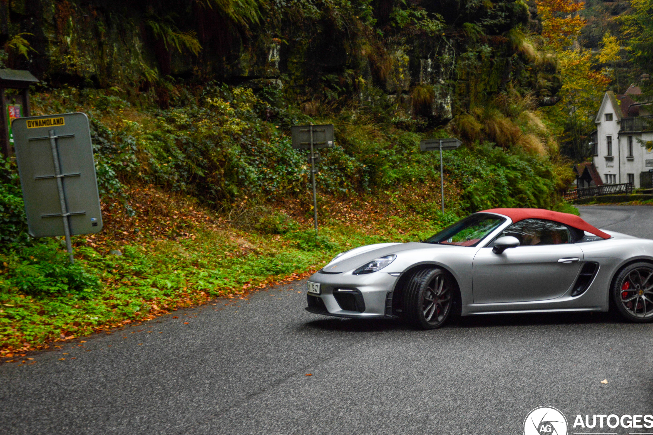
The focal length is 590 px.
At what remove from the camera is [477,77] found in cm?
2821

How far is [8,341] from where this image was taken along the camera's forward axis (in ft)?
21.1

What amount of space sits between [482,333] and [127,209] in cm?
808

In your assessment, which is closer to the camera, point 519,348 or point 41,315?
point 519,348

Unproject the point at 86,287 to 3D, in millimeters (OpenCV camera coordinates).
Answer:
(-3444, 1004, 8561)

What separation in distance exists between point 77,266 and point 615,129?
68.9m

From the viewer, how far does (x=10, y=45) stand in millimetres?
13453

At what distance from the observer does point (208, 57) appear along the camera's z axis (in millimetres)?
19327

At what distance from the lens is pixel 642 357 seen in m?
5.30

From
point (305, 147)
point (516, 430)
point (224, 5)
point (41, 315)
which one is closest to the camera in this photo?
point (516, 430)

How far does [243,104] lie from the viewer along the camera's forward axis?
61.7 ft

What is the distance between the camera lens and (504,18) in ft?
96.4

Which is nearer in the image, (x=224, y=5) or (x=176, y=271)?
(x=176, y=271)

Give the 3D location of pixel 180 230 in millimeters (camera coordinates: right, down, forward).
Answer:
(-3142, 279, 12831)

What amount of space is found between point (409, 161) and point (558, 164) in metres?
11.1

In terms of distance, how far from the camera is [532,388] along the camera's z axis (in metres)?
4.50

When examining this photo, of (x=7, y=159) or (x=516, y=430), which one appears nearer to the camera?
(x=516, y=430)

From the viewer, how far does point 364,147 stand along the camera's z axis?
69.8ft

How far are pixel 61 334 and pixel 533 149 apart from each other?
24.2m

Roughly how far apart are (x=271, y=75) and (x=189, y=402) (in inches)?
700

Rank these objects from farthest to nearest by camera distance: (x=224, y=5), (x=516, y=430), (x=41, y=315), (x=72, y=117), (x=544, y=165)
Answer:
1. (x=544, y=165)
2. (x=224, y=5)
3. (x=72, y=117)
4. (x=41, y=315)
5. (x=516, y=430)

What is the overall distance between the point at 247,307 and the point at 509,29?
2608 centimetres

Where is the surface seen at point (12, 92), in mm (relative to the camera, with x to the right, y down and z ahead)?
(-6876, -2724, 13088)
